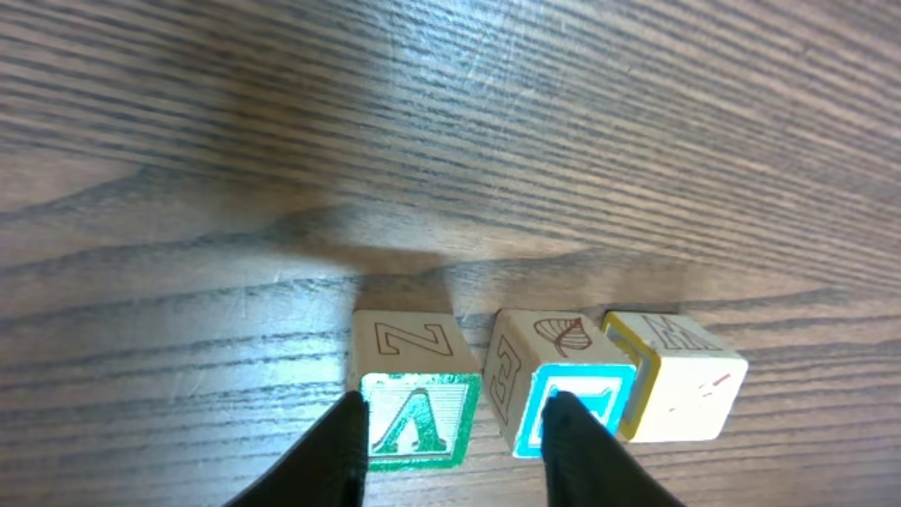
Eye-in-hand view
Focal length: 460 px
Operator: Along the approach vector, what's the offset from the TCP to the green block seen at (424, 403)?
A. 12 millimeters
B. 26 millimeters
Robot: A. 12 millimeters
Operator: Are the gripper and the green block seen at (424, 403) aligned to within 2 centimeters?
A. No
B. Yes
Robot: B. Yes
